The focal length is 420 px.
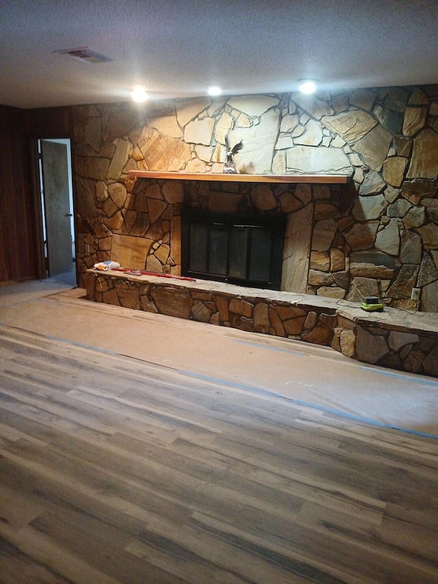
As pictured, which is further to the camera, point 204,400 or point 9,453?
point 204,400

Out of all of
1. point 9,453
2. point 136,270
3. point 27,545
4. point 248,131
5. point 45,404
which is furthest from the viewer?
point 136,270

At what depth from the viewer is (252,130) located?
4.05m

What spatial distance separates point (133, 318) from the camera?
4.25 m

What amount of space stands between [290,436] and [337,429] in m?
0.29

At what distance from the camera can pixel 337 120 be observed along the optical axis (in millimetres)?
3682

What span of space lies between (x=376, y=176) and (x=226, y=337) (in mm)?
1922

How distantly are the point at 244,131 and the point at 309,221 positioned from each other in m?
1.10

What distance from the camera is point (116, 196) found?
4.97 meters

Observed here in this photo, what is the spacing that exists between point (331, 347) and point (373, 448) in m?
1.44

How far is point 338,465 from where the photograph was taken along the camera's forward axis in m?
2.06

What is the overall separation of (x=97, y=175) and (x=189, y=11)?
327 centimetres

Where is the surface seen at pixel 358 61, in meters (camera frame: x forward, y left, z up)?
(2.77, -0.93, 1.53)

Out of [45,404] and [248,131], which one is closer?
[45,404]

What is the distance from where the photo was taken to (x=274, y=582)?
1.44 m

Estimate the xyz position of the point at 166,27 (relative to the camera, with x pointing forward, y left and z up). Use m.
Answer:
(2.29, 0.29, 1.45)

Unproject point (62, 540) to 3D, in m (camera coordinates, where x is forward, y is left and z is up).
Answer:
(1.58, 0.59, -0.94)

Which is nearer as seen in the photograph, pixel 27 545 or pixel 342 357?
pixel 27 545

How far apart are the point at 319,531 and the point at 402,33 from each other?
249 cm

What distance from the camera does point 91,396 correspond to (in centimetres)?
266

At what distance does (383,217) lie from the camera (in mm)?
3650

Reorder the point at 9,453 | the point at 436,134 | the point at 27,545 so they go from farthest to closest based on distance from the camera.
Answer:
the point at 436,134 > the point at 9,453 > the point at 27,545

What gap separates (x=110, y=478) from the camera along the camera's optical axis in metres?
1.92
